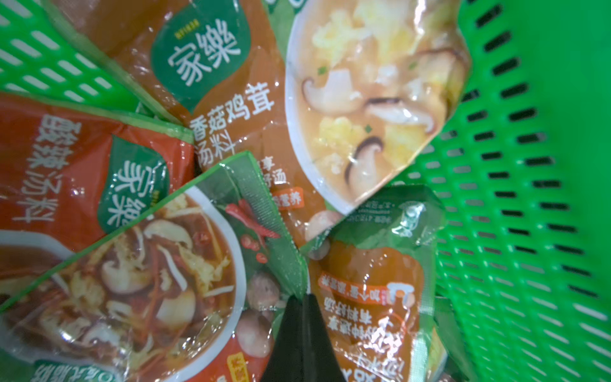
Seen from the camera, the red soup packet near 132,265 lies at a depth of 0.085 metres.
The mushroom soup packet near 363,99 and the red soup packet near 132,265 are 0.108 metres apart.
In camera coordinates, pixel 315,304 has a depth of 0.087 metres.
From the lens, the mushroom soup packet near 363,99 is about 0.078 metres away.
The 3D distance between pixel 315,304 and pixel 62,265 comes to 0.102 metres.
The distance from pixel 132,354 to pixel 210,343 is 0.034 metres.
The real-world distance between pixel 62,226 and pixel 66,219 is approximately 0.003 metres.
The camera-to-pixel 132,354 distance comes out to 0.093 metres.
